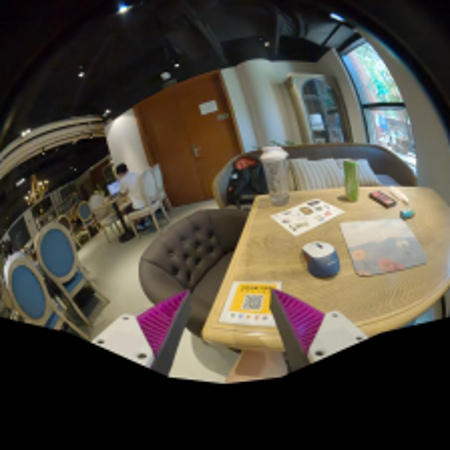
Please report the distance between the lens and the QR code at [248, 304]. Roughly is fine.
The image puts the QR code at [248, 304] at a depth of 0.3 m.
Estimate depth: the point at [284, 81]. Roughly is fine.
The depth of the point at [284, 81] is 2.2 m.
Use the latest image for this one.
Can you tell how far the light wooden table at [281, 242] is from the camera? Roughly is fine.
The distance from the camera to the light wooden table at [281, 242] is 0.4 m.
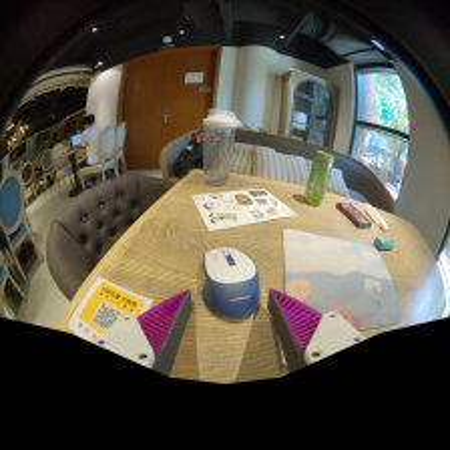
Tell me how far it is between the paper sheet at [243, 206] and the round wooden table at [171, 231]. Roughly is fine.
The real-world distance between the paper sheet at [243, 206] and the round wooden table at [171, 231] is approximately 0.2 m.
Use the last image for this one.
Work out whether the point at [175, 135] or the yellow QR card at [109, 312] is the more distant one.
Comparing the yellow QR card at [109, 312] and the point at [175, 135], the more distant object is the point at [175, 135].
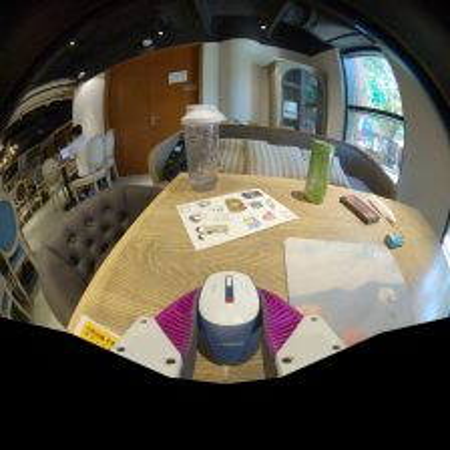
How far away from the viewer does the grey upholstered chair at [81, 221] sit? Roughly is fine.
The image puts the grey upholstered chair at [81, 221] at a depth of 0.5 m.
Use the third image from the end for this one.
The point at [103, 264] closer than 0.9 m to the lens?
No
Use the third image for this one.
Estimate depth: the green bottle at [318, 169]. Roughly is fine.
The z-distance from the camera to the green bottle at [318, 169] is 0.4 m.
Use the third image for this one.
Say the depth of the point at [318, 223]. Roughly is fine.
Seen from the camera, the point at [318, 223] lies at a depth of 0.3 m.
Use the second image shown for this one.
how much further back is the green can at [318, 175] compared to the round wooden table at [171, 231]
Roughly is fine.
How much farther the green can at [318, 175] is than the round wooden table at [171, 231] from the camera: 0.1 m.
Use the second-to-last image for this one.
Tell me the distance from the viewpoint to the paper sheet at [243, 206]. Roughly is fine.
The image puts the paper sheet at [243, 206] at a depth of 0.4 m.
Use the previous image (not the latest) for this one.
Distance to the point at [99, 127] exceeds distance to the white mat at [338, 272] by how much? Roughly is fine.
From the camera, the point at [99, 127] is more distant than the white mat at [338, 272] by 1.4 m.
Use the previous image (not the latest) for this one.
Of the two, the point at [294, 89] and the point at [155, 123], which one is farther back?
Between the point at [294, 89] and the point at [155, 123], the object deeper in the scene is the point at [155, 123].
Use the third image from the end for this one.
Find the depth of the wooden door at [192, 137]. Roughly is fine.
The wooden door at [192, 137] lies at roughly 3.0 m from the camera.
